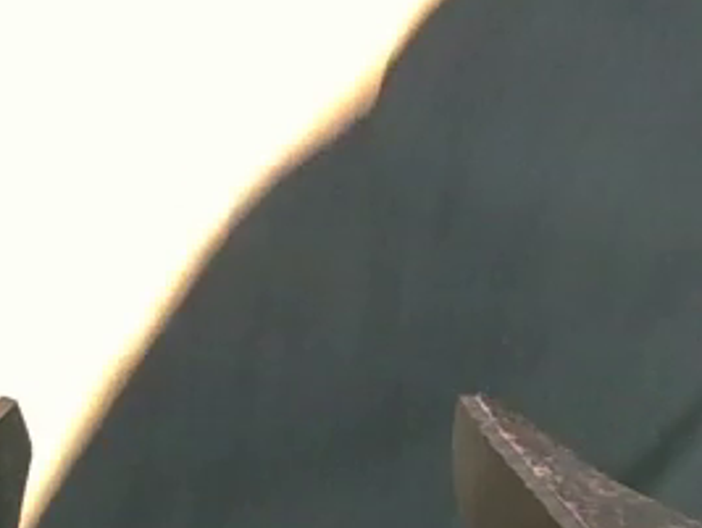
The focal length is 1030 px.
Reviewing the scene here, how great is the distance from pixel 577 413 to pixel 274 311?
0.081 meters

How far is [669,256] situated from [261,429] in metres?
0.112

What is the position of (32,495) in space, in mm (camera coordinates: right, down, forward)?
(-80, 58, 251)

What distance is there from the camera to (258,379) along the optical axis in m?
0.256

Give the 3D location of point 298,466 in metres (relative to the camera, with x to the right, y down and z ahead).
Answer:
(-0.013, 0.051, 0.258)

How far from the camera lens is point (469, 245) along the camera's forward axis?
0.261 m

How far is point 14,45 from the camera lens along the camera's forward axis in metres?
0.249

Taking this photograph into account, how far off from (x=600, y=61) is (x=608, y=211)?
37 millimetres

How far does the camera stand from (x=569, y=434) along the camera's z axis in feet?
0.869

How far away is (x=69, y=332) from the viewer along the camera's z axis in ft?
0.826

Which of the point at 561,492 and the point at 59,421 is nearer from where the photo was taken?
the point at 561,492

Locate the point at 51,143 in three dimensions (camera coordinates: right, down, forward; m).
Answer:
(-0.074, -0.030, 0.251)

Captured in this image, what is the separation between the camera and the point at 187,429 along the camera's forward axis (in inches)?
10.02

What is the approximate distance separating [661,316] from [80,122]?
15.3cm

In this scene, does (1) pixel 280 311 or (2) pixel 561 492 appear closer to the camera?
(2) pixel 561 492

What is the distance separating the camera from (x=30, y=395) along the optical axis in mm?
251

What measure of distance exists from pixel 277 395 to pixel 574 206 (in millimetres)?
88

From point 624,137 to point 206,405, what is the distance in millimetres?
124

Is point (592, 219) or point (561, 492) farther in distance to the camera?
point (592, 219)

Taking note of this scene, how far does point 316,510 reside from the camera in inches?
10.16

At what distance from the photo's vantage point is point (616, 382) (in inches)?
10.43
